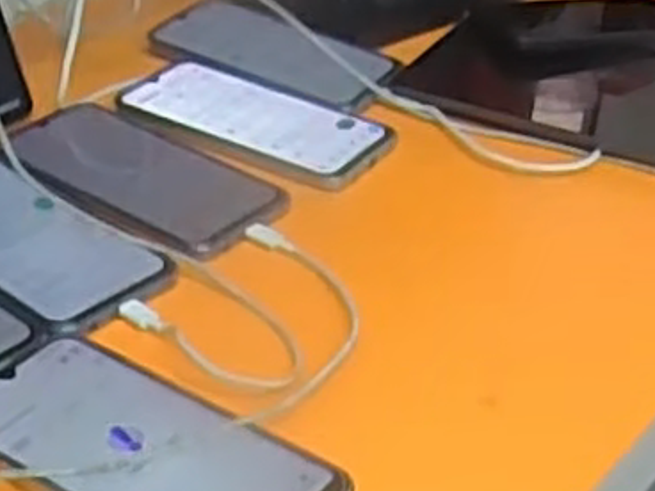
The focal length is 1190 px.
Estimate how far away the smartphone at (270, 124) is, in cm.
74.2
